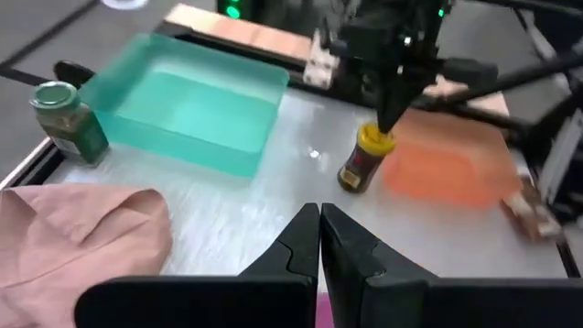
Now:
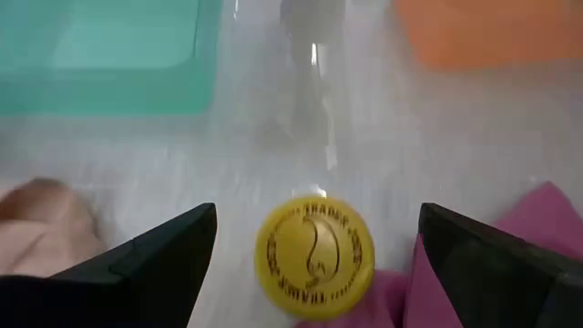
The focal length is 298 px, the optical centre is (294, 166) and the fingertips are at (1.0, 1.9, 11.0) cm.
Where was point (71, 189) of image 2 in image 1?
[164, 201]
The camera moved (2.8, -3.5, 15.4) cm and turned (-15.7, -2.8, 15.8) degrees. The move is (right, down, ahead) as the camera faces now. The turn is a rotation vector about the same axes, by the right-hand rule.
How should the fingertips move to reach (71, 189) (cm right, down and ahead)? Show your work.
Same point in image 1: (164, 201)
Lens distortion: small
Corrected for the turn = (164, 201) rotated by (15.7, 2.8, -15.8) degrees = (185, 151)
Disparity in x = 185 - 71 = 114 px
Pixels from centre = 185 - 294 = -109 px
Depth = (focal length * move right - pixels from centre * move ahead) / disparity = (298 * 2.8 - (-109) * 15.4) / 114 = (834.4 - (-1678.6)) / 114 = 2513 / 114 = 22.0 cm
Right of the camera ≈ -16.7 cm
Down from the camera ≈ 1.7 cm
Offset = (right, down, depth) - fingertips = (-16.7, 1.7, 22.0) - (1.0, 1.9, 11.0) = (-17.7, -0.2, 11.0) cm
Between the fingers? no
